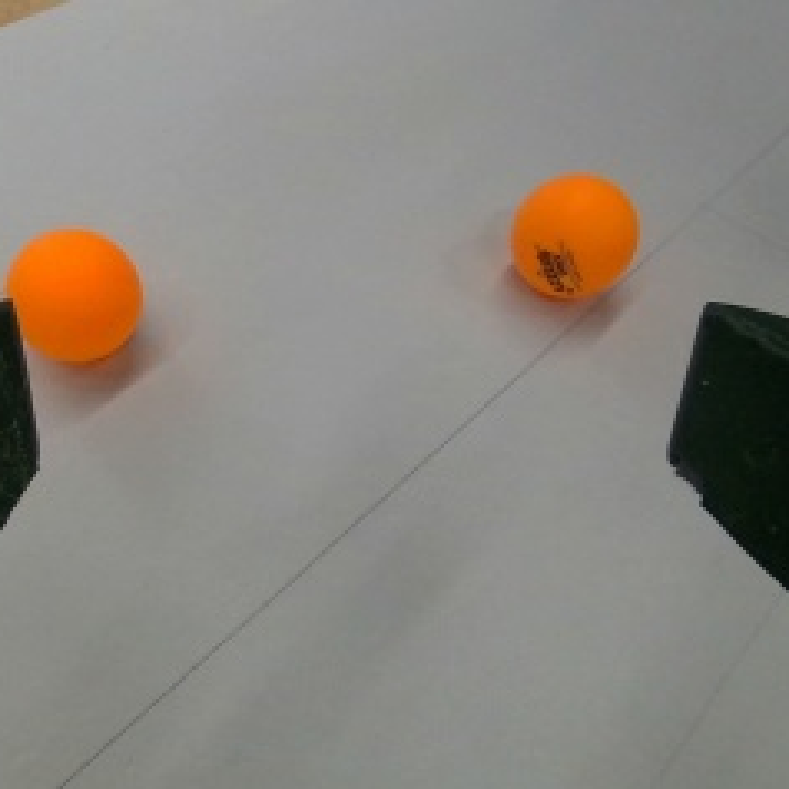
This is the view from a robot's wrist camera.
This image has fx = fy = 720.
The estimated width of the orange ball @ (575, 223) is 0.038 meters.
